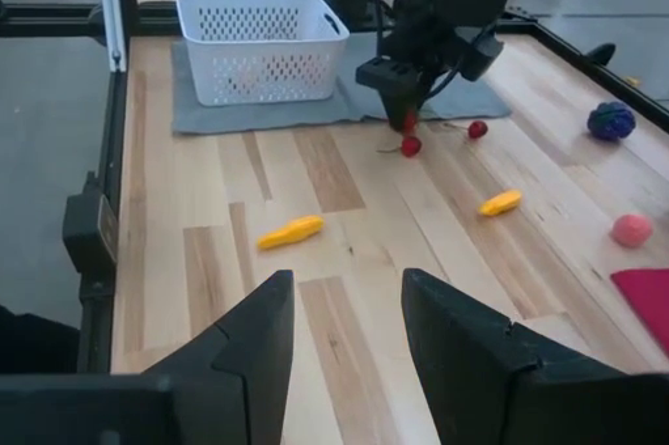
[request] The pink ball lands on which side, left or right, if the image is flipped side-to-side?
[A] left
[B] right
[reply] A
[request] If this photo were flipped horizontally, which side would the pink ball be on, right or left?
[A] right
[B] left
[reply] B
